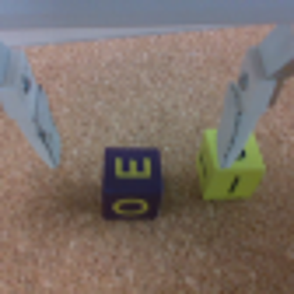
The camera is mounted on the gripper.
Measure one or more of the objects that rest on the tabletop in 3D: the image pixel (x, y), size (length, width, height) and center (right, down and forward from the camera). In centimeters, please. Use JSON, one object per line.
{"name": "purple letter cube", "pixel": [134, 180], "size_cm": [3.6, 3.4, 3.4], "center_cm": [-1.0, 2.5, 23.6]}

